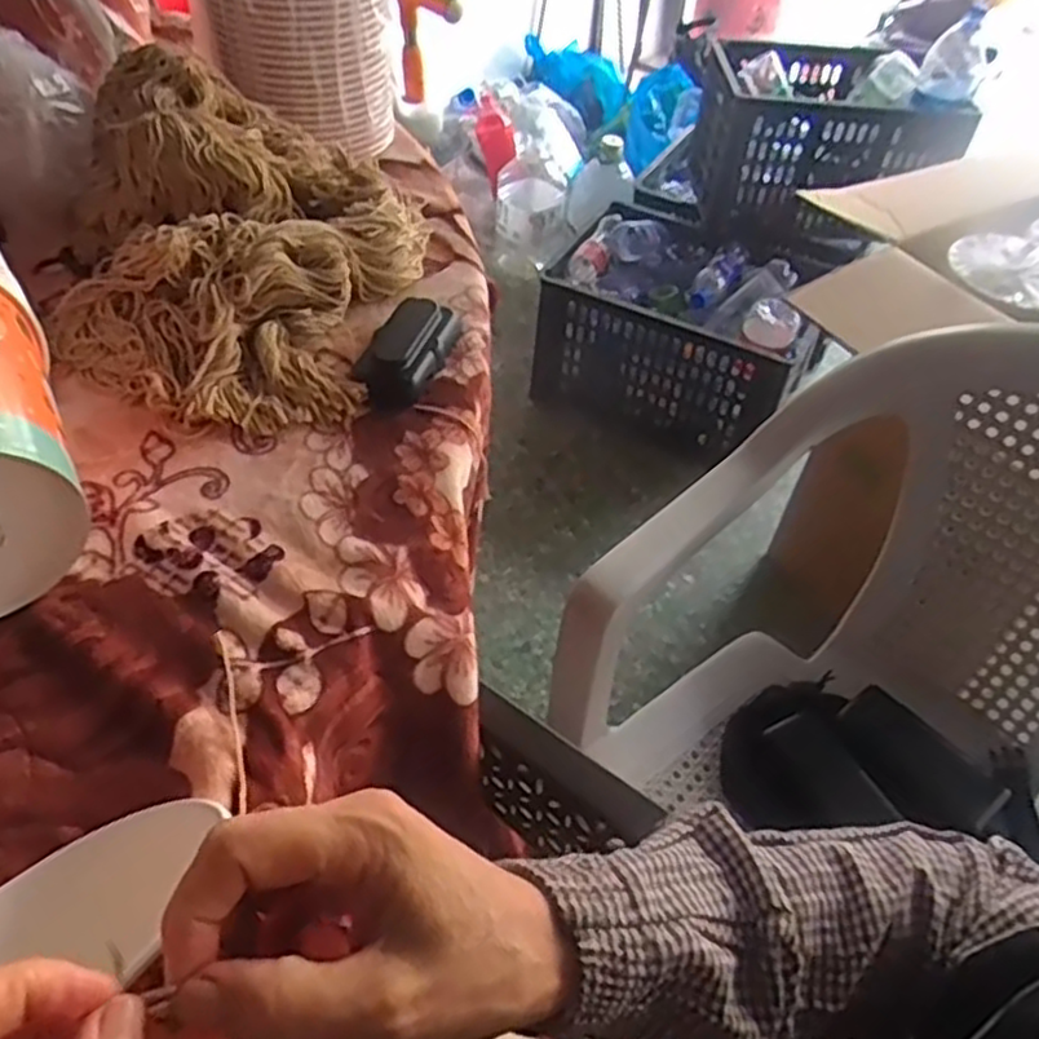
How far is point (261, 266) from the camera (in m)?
0.569
